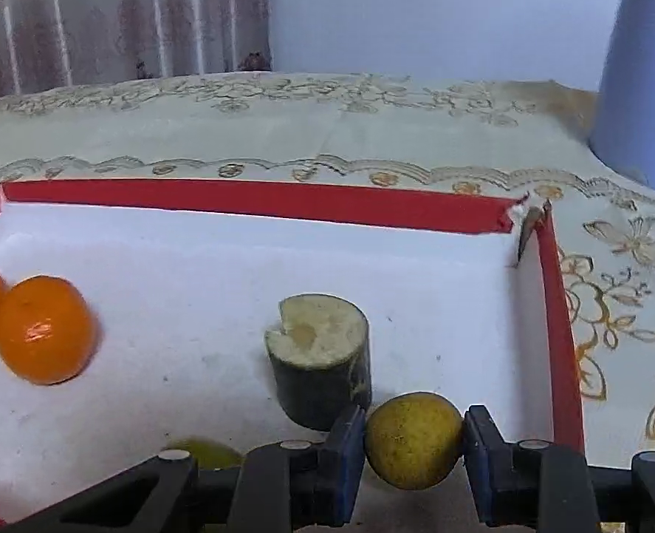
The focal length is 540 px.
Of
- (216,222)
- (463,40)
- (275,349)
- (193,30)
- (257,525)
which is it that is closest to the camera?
(257,525)

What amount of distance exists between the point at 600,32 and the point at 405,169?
29.88 inches

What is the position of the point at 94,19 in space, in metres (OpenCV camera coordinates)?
(-0.471, -0.478, 0.939)

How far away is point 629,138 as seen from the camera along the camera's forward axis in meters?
0.352

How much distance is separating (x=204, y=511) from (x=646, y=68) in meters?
0.385

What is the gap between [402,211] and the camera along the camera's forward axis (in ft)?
0.866

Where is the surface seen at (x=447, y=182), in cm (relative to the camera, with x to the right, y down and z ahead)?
(7.6, -5.4, 34.8)

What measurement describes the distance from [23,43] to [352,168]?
2.923 ft

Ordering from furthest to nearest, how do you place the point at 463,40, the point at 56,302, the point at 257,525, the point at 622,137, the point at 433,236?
the point at 463,40
the point at 622,137
the point at 433,236
the point at 56,302
the point at 257,525

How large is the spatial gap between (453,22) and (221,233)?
926 millimetres

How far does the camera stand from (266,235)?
0.926ft

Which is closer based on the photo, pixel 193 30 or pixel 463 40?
pixel 463 40

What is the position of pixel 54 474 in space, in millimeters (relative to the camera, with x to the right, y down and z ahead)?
(-103, 74, 175)

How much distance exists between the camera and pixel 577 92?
0.525 meters

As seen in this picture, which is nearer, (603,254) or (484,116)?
(603,254)

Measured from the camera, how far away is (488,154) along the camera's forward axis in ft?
1.273

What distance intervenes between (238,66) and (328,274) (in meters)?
1.214

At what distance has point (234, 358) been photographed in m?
0.222

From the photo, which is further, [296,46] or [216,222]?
[296,46]

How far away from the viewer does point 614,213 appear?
12.27 inches

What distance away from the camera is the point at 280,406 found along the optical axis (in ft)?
0.660

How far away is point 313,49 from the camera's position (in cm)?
124.3

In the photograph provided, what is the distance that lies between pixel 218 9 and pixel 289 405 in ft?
4.110
